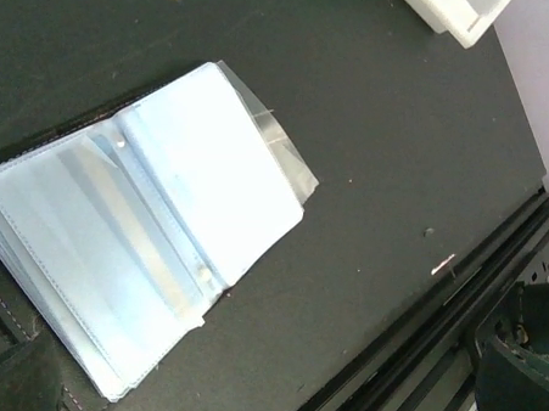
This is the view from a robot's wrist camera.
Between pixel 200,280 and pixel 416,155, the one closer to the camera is pixel 200,280.
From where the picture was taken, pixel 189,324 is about 206 millimeters away.
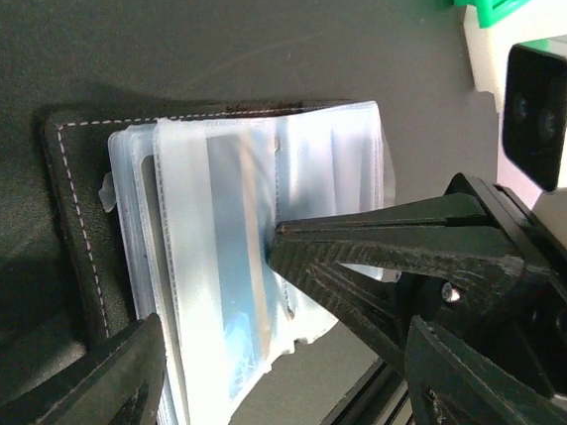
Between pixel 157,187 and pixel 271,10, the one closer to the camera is pixel 157,187.
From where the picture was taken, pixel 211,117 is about 129 millimeters away.
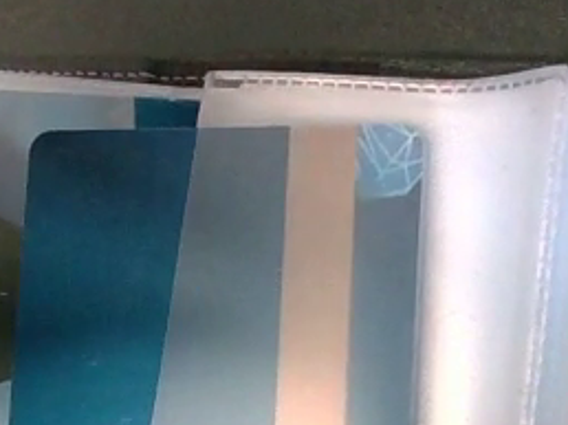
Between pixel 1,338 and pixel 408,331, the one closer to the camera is pixel 408,331.
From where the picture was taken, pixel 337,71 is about 120 millimeters away.
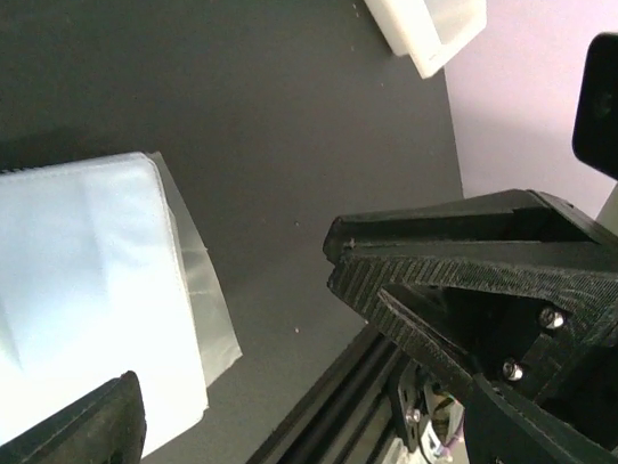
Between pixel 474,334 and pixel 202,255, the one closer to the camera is pixel 474,334.
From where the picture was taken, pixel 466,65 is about 624 millimeters away.
